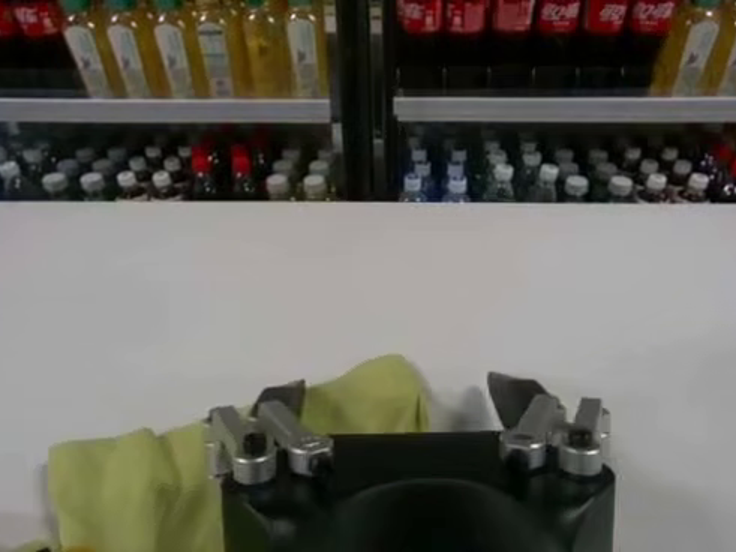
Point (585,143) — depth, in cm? 101.3 cm
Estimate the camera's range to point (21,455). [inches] 8.3 in
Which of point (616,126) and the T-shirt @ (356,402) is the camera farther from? point (616,126)
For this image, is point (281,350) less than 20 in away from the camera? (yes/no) yes
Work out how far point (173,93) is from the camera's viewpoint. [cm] 85.4 cm
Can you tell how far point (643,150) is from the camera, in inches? 38.5 in
